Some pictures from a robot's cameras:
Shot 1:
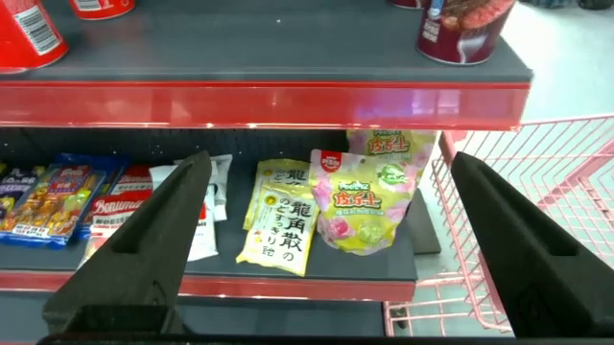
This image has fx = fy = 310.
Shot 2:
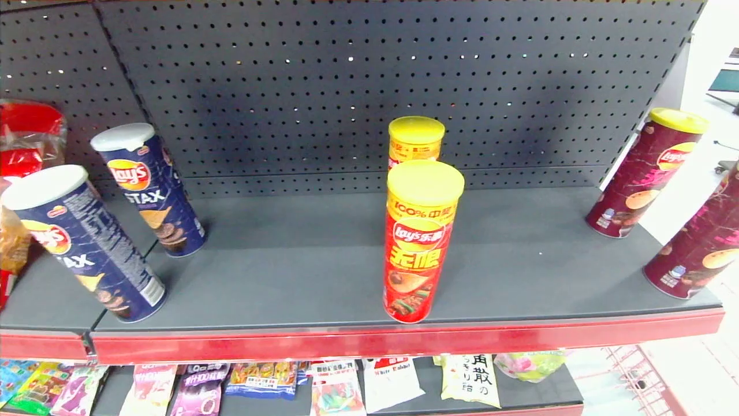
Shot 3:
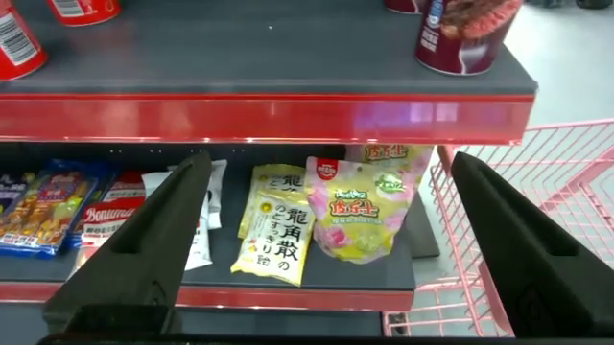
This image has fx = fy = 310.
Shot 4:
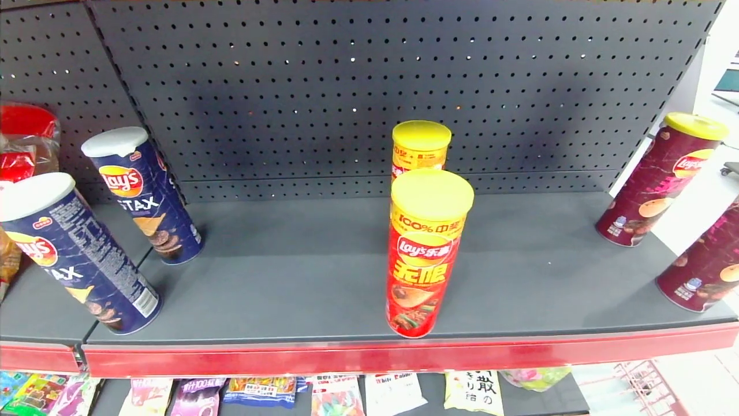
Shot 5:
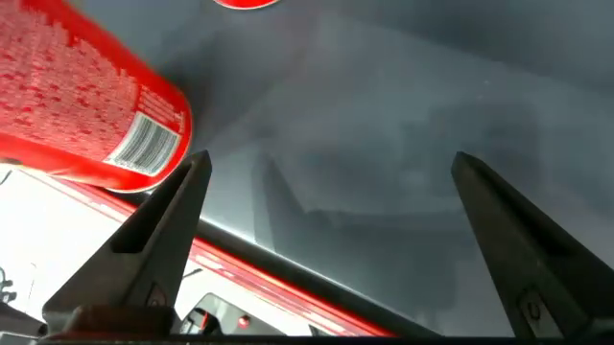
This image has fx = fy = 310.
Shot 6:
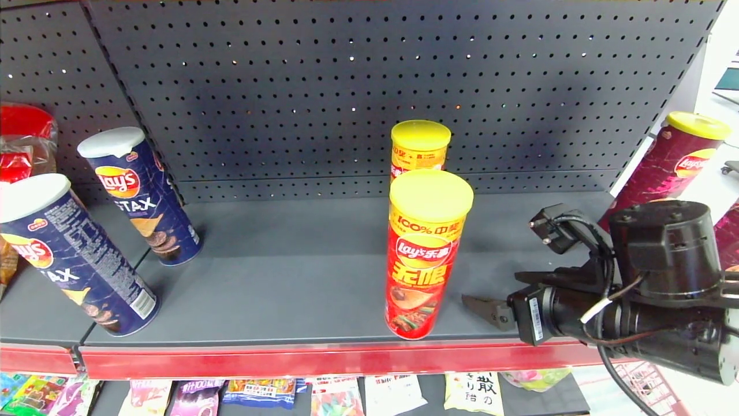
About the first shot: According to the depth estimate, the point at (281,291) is 59.1 cm from the camera.
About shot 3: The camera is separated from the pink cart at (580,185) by 63.4 cm.
